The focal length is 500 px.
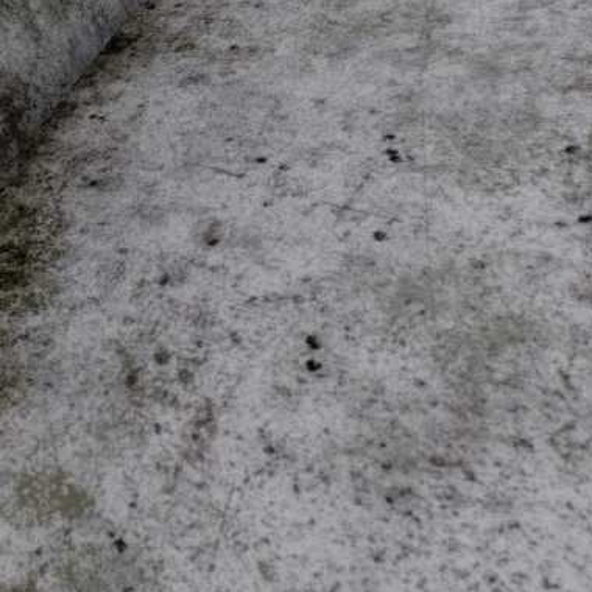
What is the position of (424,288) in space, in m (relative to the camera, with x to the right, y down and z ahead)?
(0.19, -0.01, 0.80)

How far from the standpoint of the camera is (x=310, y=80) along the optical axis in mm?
1145

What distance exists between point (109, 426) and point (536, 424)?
0.59 m

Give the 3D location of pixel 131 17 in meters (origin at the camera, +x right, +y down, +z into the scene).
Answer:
(-0.49, -0.81, 1.46)

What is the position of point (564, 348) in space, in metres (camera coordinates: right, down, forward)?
(0.35, 0.07, 0.72)

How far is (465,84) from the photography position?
1.06 metres

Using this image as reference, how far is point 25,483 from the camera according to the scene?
0.69 meters

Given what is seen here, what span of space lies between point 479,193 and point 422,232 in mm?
120

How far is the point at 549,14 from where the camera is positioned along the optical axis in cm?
114

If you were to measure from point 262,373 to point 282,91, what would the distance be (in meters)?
0.69

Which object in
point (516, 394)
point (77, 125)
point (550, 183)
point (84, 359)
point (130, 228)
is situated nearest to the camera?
point (516, 394)

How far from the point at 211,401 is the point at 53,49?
3.41 feet

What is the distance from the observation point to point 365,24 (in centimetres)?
123

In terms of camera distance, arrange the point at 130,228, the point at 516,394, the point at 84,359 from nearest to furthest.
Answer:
the point at 516,394, the point at 84,359, the point at 130,228

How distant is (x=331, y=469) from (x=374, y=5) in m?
1.12

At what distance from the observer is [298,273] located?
2.78 feet

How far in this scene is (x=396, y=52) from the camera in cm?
115

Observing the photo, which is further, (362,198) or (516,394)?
(362,198)

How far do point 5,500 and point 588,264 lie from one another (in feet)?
3.03

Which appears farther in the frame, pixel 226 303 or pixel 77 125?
pixel 77 125

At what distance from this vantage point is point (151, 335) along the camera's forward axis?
811mm

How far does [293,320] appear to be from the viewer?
796mm

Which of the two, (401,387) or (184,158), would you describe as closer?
(401,387)
